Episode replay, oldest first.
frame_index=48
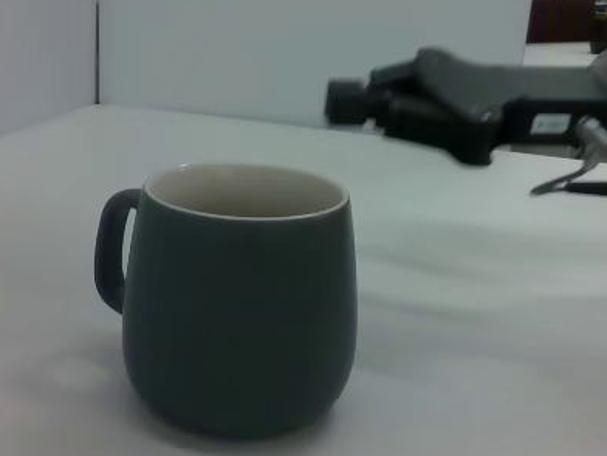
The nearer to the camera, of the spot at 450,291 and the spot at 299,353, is the spot at 299,353.
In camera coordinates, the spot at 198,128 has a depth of eighty-four centimetres.
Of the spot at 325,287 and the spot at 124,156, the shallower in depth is the spot at 325,287.
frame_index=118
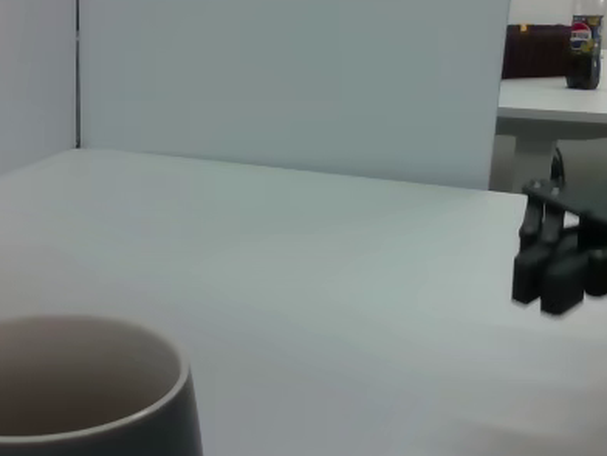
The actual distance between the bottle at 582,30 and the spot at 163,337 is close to one hundred sixty-six centimetres.
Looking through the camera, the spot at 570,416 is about forty-four centimetres away.
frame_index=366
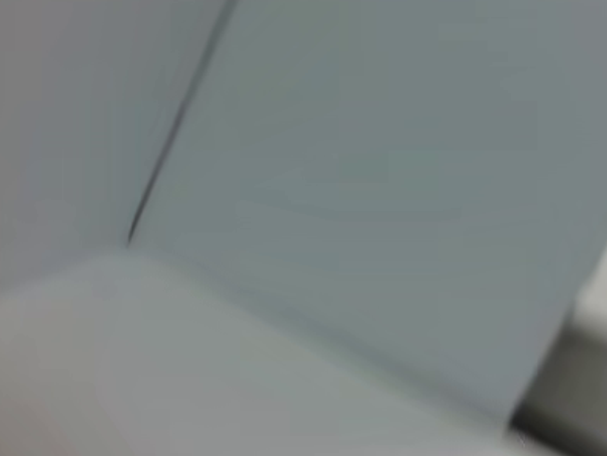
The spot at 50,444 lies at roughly fifty-five centimetres from the camera.
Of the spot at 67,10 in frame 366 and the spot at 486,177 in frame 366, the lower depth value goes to the spot at 67,10 in frame 366.
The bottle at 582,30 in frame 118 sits one hundred seventy-nine centimetres from the camera.
